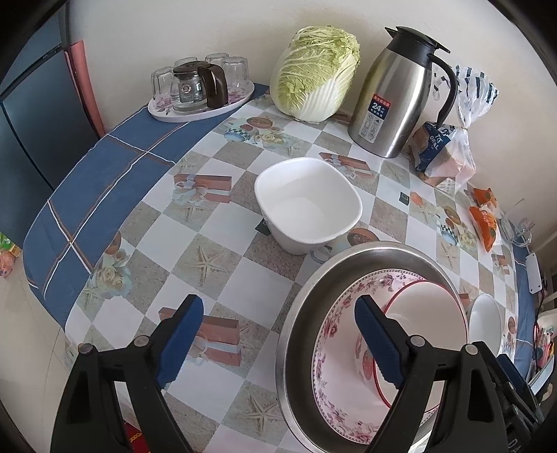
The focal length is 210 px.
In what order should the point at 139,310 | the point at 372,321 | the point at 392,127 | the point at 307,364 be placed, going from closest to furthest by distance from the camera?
1. the point at 372,321
2. the point at 307,364
3. the point at 139,310
4. the point at 392,127

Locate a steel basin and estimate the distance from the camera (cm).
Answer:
(296, 334), 15.7 cm

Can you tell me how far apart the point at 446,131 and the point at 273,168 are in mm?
345

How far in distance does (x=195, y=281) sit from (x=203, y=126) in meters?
0.306

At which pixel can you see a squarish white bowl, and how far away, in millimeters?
(306,206), 284 millimeters

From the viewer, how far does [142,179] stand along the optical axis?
28.8 centimetres

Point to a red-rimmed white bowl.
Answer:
[434, 334]

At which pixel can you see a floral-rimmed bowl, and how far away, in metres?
[334,355], 0.173 metres

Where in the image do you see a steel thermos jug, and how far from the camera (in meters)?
(400, 93), 0.256 meters

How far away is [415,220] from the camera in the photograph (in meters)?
0.302

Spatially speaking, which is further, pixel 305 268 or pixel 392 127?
pixel 392 127

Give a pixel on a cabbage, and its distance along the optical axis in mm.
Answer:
[316, 87], 293 mm

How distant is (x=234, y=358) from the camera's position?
193mm

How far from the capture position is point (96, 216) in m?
0.251

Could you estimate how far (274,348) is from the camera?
20.1 cm

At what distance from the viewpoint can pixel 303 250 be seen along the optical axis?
229 millimetres

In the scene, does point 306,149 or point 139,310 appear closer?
point 139,310

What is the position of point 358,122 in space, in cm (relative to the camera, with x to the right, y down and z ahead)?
(15.8, -23.0, 35.2)

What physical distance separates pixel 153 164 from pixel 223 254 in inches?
8.58

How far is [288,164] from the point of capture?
24.4 centimetres

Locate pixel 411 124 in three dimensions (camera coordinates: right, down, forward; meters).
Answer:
(0.253, -0.218, 0.303)

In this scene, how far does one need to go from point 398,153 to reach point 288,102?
251mm

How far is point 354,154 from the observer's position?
36.0 cm
